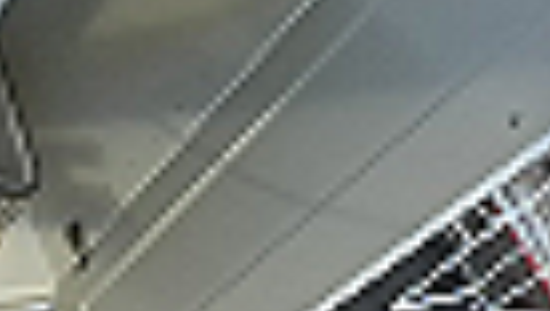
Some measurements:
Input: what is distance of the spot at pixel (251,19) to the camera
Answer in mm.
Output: 1019
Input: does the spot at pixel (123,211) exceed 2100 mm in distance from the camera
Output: no
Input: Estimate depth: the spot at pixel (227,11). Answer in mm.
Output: 1044
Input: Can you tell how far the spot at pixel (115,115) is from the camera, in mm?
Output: 1185
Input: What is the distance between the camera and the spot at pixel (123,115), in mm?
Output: 1176
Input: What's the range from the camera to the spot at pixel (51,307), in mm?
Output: 1275
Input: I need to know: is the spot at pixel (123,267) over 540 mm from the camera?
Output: yes
